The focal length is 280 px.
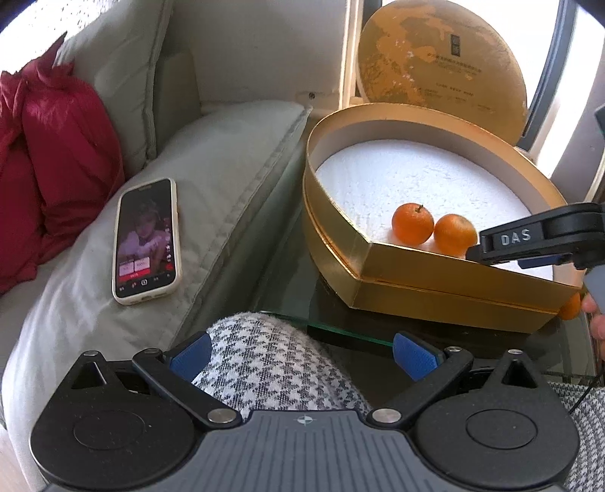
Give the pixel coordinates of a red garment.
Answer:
(49, 151)

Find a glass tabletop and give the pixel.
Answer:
(295,272)

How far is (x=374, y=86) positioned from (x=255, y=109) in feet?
0.697

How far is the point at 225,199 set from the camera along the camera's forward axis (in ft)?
1.083

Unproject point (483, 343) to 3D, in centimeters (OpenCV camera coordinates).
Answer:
(17.9, 7.6, 23.8)

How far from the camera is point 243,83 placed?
20.29 inches

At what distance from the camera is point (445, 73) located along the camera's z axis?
1.191 feet

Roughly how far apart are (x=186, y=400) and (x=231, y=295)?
28.2cm

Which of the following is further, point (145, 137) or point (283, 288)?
point (145, 137)

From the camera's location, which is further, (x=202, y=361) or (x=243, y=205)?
(x=243, y=205)

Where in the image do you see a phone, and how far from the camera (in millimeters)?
(147, 242), 274 millimeters

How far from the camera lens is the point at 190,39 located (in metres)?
0.438

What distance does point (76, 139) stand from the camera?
0.324 meters

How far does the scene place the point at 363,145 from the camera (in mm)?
389

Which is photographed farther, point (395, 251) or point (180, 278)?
point (180, 278)

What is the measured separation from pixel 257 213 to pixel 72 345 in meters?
0.285

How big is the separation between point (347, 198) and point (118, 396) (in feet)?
0.981

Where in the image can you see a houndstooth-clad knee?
(272,374)

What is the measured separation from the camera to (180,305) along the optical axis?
0.872 ft

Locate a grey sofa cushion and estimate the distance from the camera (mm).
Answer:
[227, 181], 342 mm

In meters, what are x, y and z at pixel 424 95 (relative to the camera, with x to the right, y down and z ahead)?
(0.201, -0.292, 0.387)

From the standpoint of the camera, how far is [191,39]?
0.438 meters
